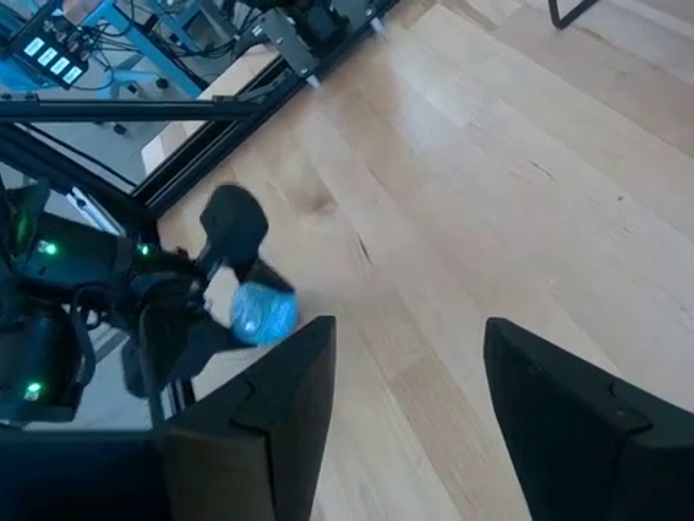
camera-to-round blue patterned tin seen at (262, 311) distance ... 0.397 m
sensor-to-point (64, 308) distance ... 0.317 m
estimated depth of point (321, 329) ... 0.097 m
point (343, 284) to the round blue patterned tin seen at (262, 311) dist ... 0.086 m
